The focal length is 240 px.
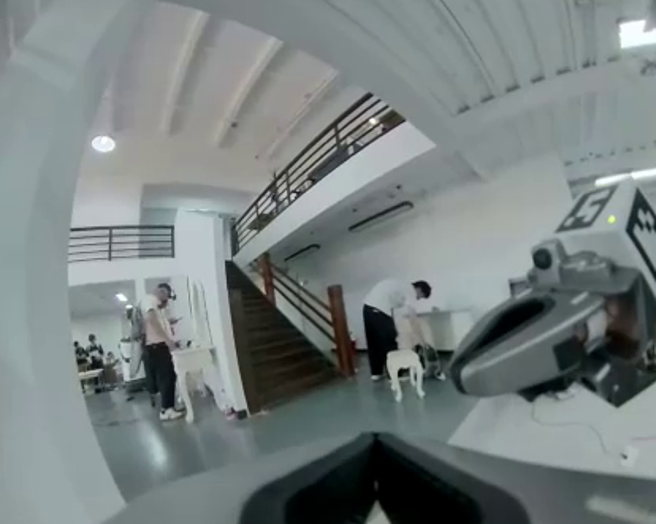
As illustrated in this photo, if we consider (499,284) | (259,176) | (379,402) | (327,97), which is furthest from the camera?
(259,176)

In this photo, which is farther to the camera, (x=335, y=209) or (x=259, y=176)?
(x=259, y=176)

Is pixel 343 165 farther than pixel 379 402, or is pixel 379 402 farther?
pixel 343 165

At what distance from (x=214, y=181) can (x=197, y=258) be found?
452.9cm

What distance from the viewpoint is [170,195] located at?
21.654 feet

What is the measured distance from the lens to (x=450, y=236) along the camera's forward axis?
3.46 meters

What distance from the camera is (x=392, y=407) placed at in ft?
6.32

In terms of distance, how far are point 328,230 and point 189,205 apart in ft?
17.09

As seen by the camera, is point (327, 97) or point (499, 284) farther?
point (327, 97)

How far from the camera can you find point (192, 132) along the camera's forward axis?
236.93 inches

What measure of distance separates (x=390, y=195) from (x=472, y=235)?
144.6 centimetres

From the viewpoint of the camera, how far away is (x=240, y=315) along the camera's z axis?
2.50 metres

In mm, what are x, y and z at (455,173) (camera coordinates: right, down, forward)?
(1821, -1386, 3251)

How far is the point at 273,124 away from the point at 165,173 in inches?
121.26

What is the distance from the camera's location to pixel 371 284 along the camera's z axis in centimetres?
460.9

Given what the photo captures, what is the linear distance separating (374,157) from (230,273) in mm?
4308

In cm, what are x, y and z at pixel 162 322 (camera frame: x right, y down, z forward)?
(-205.9, 64.5, 263.4)

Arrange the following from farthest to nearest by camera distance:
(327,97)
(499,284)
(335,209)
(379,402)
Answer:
(327,97) > (335,209) > (499,284) > (379,402)

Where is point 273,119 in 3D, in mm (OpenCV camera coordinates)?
(-1469, -3774, 6123)

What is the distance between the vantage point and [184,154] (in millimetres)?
6253

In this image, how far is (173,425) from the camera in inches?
81.91

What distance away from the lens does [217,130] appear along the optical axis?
20.373 ft

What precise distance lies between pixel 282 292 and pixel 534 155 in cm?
473.3
